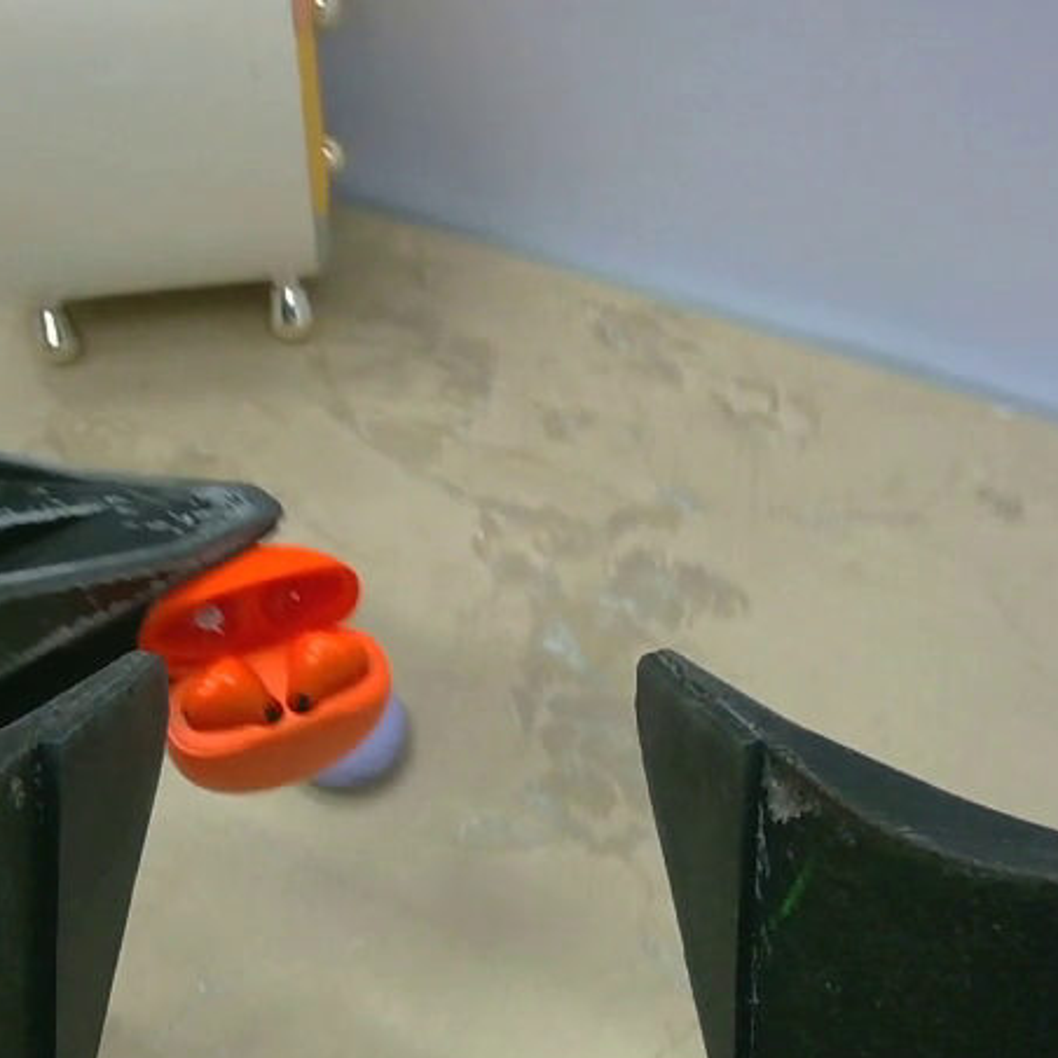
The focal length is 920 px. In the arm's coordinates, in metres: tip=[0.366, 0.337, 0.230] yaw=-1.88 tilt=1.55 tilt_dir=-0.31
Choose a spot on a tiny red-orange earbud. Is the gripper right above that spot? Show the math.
Tiny red-orange earbud: pixel (328, 661)
Spot straight below the gripper: (404, 994)
Error right in the image ≈ -0.016 m
Error up in the image ≈ 0.022 m
Image right, in the arm's axes = (cos(yaw), sin(yaw)) = (cos(-1.88), sin(-1.88)) = (-0.304, -0.953)
Image up, in the arm's axes = (-sin(yaw), cos(yaw)) = (0.953, -0.304)
Move = error right × image right + error up × image up = -0.016 × (-0.304, -0.953) + 0.022 × (0.953, -0.304) = (0.026, 0.009) m
Goal = tip + move = (0.366, 0.337) + (0.026, 0.009) = (0.392, 0.346) m
Distance to move = √(0.026² + 0.009²) = 0.028 m
Lined up (within 0.02 m)? 0.028 ≥ 0.02, so no
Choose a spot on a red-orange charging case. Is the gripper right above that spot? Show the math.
Red-orange charging case: pixel (244, 609)
Spot straight below the gripper: (404, 994)
Error right in the image ≈ -0.033 m
Error up in the image ≈ 0.031 m
Image right, in the arm's axes = (cos(yaw), sin(yaw)) = (cos(-1.88), sin(-1.88)) = (-0.304, -0.953)
Image up, in the arm's axes = (-sin(yaw), cos(yaw)) = (0.953, -0.304)
Move = error right × image right + error up × image up = -0.033 × (-0.304, -0.953) + 0.031 × (0.953, -0.304) = (0.040, 0.022) m
Goal = tip + move = (0.366, 0.337) + (0.040, 0.022) = (0.406, 0.359) m
Distance to move = √(0.040² + 0.022²) = 0.046 m
Lined up (within 0.02 m)? 0.046 ≥ 0.02, so no
